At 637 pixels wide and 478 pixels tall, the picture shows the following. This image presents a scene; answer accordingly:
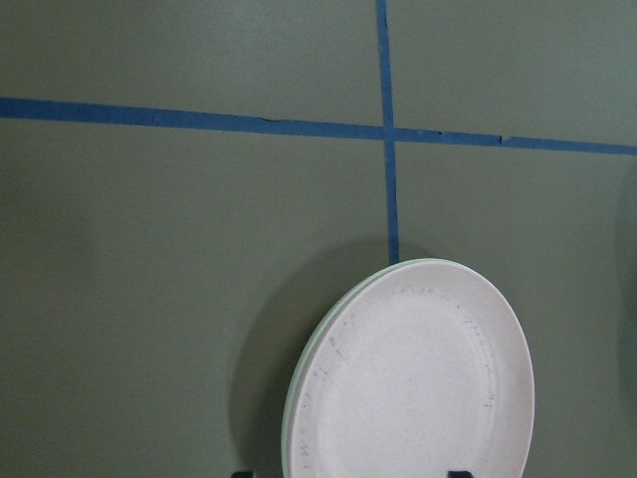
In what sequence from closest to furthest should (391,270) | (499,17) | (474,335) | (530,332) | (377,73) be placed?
(391,270) < (377,73) < (474,335) < (499,17) < (530,332)

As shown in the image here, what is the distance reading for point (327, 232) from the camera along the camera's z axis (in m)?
0.323

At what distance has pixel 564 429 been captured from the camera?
46.5 cm

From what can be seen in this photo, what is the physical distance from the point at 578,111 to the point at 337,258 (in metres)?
0.320

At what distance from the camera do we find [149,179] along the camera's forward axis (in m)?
0.264

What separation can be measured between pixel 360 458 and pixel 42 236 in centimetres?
24.7

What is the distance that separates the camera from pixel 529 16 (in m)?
0.426

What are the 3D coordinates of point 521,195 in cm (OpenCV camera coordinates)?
(18.5, -4.2, 42.5)

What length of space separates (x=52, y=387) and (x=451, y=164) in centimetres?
31.7

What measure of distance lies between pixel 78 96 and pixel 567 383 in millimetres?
491

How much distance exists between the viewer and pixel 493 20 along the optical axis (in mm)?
402

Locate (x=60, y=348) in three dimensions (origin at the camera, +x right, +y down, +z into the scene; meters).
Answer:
(-0.136, 0.056, 0.244)

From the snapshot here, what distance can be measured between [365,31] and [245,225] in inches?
6.66

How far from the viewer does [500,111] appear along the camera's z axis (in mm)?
408

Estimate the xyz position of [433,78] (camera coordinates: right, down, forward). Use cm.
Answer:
(9.1, -13.0, 36.9)

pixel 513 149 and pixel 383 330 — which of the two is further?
pixel 513 149

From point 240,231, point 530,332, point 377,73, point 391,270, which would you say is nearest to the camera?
point 240,231

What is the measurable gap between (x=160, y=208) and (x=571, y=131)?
1.329 feet

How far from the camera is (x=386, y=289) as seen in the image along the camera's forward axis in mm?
317

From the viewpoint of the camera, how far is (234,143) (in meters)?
0.288

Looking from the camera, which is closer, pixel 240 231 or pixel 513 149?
pixel 240 231

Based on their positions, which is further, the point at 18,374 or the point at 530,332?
the point at 530,332

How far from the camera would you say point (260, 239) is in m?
0.298
